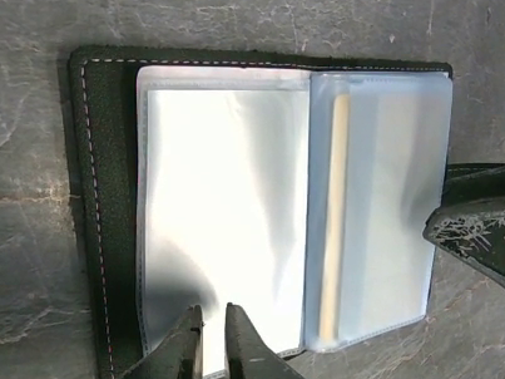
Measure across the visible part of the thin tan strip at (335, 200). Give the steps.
True size ≈ 8.5 cm
Edge pixels: (326, 343), (342, 94)
Size in pixels = sqrt((342 - 326)^2 + (343 - 94)^2) = 250 px
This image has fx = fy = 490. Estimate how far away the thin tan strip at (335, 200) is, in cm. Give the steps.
Depth = focal length * true size / size in pixels = 490 * 8.5 / 250 = 16.7 cm
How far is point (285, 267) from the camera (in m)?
0.164
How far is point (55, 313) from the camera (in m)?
0.131
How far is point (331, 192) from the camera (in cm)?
16.0
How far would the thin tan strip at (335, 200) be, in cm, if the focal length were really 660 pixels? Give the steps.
Depth = focal length * true size / size in pixels = 660 * 8.5 / 250 = 22.4 cm
